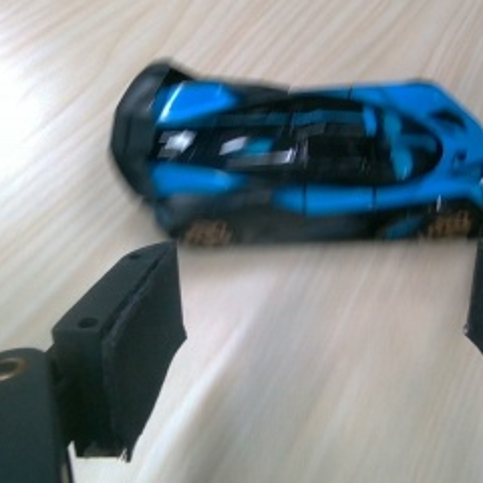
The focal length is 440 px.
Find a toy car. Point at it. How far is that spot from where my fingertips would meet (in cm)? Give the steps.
Where the fingertips would meet: at (321, 270), depth ≈ 11.4 cm
Toy car: at (258, 164), depth ≈ 14.9 cm
Forward = object depth - fingertip depth = 14.9 - 11.4 = 3.5 cm
Right of the fingertips ≈ -1.8 cm
Down from the fingertips ≈ -3.4 cm
Total distance = √(forward² + right² + down²) = √(3.5² + (-1.8)² + (-3.4)²) = 5.2 cm
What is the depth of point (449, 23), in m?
0.25
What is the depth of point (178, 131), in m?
0.15
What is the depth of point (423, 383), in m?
0.14
